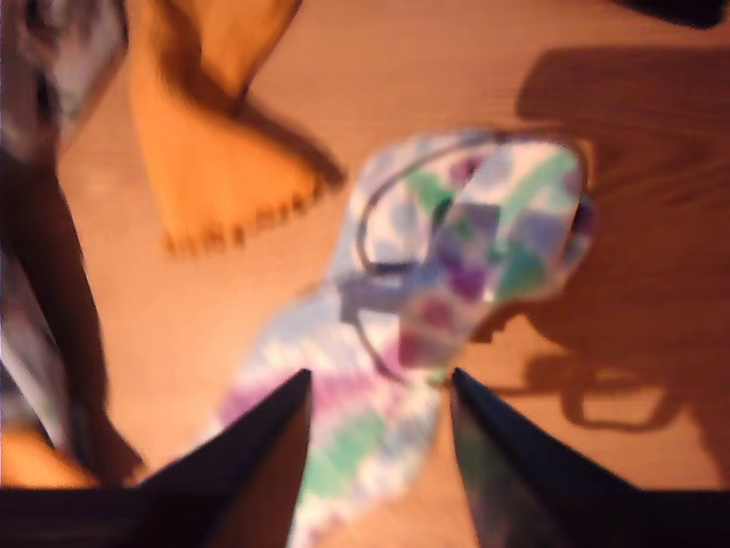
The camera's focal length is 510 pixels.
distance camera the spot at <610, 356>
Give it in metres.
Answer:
0.24m.
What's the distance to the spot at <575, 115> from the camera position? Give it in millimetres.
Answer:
246mm.
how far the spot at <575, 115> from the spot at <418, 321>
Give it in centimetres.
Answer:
13cm.
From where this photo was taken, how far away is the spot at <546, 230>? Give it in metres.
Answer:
0.20m.
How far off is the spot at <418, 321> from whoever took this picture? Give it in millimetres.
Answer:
217mm.
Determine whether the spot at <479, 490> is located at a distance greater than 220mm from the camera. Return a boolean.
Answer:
False
